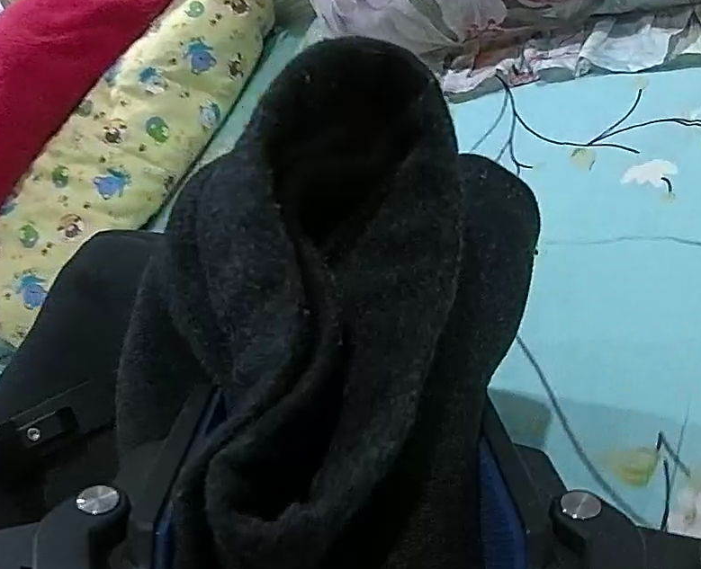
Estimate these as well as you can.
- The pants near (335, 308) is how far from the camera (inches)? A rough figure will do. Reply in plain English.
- The range from the camera to the pants near (335, 308) is 4 in.
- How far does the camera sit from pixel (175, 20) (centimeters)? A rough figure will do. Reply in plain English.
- The camera sees pixel (175, 20) at a depth of 53 cm.
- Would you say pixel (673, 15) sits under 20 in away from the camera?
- Yep
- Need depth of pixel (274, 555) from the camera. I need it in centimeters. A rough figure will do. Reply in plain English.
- Seen from the camera, pixel (274, 555) lies at a depth of 8 cm.
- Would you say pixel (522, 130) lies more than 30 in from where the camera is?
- Nope
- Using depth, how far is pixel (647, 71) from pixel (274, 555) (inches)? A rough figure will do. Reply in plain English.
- The vector from pixel (647, 71) to pixel (274, 555) has a length of 12 in.
